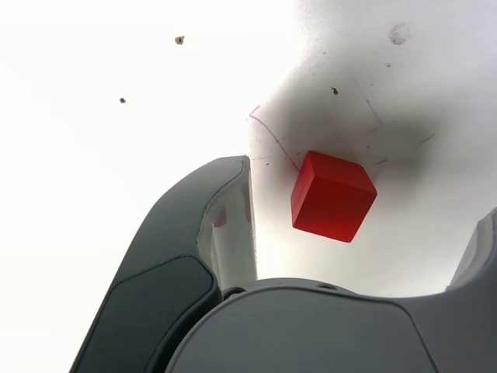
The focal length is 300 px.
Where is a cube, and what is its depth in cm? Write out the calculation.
Location: (332, 196)
Opposite edges: (294, 186), (369, 209)
Size in pixels = √((369 - 294)² + (209 - 186)²) = 78 px
Physical size ≈ 5.1 cm
Depth = focal length × physical size / size in pixels = 300 × 5.1 / 78 = 19.6 cm
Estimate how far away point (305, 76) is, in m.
0.19
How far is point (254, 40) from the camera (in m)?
0.18
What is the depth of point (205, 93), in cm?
19.9
